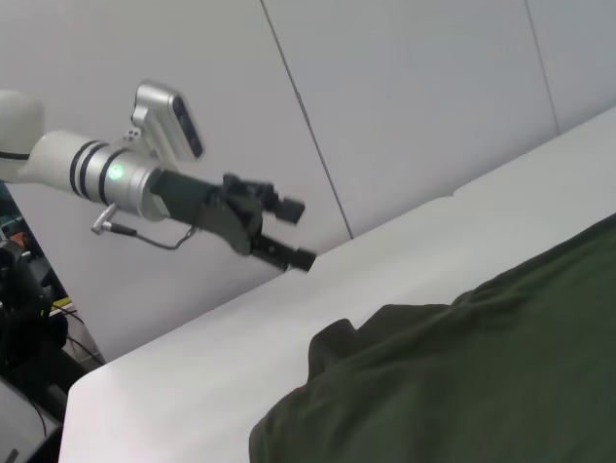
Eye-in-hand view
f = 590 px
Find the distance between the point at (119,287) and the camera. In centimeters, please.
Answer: 81.0 cm.
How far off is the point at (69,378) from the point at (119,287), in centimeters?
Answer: 126.3 cm.
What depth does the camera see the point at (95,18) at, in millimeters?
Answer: 713 mm.
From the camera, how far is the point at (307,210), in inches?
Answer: 33.7 in.
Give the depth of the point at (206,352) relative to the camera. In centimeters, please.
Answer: 68.7 cm.
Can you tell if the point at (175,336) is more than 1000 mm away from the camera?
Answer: No.
